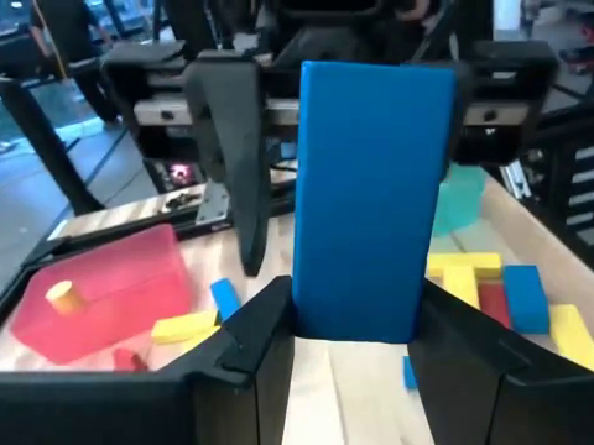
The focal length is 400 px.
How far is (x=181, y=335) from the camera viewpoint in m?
0.45

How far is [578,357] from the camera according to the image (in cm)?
30.0

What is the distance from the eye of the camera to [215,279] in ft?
1.75

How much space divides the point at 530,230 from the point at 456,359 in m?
0.45

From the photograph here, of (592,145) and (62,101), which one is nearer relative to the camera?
(592,145)

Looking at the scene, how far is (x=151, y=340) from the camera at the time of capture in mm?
470

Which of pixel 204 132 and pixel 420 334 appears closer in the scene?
pixel 420 334

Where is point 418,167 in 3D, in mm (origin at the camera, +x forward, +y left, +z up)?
(79, -24, 11)

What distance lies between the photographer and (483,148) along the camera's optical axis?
0.19 metres

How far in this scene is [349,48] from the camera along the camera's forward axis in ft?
0.55

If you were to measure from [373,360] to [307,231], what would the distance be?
0.32 metres

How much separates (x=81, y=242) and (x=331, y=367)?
519 millimetres

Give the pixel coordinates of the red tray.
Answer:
[100, 291]

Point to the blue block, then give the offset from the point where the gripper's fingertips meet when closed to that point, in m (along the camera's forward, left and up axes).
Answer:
[373,197], offset (-0.027, -0.001, 0.025)

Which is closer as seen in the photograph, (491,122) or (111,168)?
(491,122)

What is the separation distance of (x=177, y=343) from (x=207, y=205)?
0.879 feet

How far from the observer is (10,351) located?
1.702 feet

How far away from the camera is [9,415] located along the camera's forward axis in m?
0.04

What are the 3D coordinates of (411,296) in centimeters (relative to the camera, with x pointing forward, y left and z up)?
(8.8, -2.5, -1.6)
